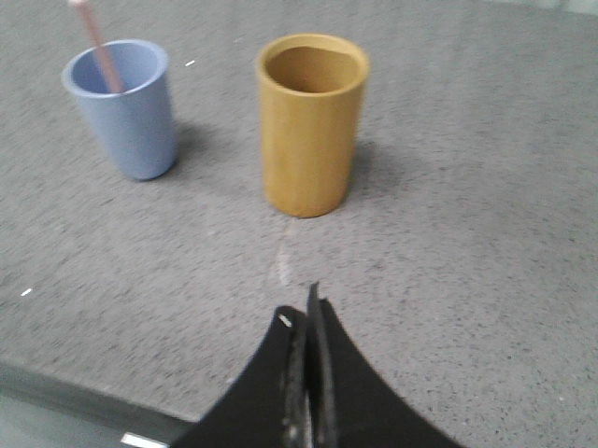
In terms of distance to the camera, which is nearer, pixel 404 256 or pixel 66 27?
pixel 404 256

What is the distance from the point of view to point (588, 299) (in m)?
0.359

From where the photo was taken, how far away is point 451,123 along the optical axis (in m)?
0.495

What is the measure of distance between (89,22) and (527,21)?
0.586 m

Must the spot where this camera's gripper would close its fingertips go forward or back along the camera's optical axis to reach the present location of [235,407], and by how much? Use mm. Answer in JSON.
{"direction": "back", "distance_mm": 45}

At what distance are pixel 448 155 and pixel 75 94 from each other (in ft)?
1.124

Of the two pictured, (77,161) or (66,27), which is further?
(66,27)

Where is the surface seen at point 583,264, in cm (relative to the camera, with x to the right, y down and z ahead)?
(23.5, 4.2, 38.0)

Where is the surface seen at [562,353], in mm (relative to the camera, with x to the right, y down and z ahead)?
(189, 100, 331)

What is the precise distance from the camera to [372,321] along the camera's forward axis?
346 mm

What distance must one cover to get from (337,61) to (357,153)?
12.2cm

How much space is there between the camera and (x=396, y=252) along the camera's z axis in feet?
1.269

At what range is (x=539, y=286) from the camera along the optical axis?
1.202 ft

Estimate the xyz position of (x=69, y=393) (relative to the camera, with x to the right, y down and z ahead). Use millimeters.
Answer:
(-154, 123, 316)

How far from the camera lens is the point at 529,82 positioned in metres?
0.543

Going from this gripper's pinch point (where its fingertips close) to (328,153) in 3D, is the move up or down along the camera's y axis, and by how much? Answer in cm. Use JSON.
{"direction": "up", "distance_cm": 7.8}

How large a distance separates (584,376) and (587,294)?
70 mm

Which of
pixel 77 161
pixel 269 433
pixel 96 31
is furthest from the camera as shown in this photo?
pixel 77 161

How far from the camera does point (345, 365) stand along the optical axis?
8.3 cm

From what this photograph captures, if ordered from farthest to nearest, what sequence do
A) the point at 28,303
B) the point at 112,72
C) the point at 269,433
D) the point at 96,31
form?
the point at 28,303
the point at 112,72
the point at 96,31
the point at 269,433

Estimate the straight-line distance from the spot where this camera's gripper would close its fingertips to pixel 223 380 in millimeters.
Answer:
224

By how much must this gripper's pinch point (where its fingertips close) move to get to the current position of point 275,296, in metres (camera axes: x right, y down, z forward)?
(-0.019, 0.033, 0.243)

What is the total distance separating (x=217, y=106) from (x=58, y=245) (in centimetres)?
22.1

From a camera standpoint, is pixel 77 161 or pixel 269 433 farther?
pixel 77 161

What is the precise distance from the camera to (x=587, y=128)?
490mm

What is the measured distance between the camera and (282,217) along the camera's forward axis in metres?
0.411

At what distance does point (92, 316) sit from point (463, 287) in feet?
0.940
